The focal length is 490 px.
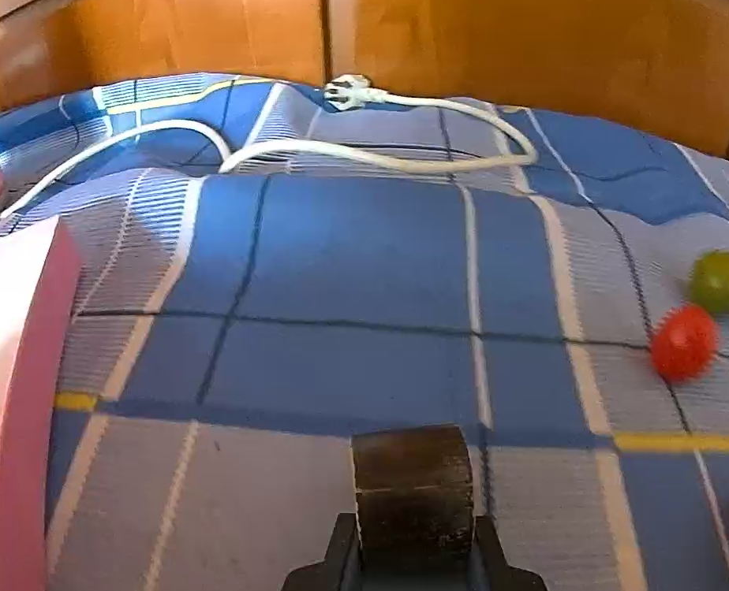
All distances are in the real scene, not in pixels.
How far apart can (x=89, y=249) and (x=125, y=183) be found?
4.1 centimetres

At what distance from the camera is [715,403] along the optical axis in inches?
5.77

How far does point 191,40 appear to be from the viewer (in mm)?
353

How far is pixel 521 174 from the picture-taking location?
0.271m

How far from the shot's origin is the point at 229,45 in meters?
0.357

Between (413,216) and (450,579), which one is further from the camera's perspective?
(413,216)

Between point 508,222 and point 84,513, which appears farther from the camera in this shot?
point 508,222

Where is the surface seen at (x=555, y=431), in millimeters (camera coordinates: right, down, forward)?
(61, 42, 141)

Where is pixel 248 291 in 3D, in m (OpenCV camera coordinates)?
(-0.047, -0.003, 0.194)

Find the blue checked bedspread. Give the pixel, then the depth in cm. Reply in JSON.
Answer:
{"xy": [337, 294], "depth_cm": 18.9}

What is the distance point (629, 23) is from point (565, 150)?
0.505 feet

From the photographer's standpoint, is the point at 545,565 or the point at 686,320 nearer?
the point at 545,565

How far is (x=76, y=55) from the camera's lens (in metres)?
0.349

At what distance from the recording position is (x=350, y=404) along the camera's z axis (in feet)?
0.494

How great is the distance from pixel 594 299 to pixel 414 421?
0.099 meters

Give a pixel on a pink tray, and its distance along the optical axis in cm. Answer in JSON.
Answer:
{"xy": [21, 420], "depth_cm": 11.8}

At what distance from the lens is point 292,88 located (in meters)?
0.353

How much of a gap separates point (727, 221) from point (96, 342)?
33.2cm

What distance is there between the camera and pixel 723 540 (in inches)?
4.10
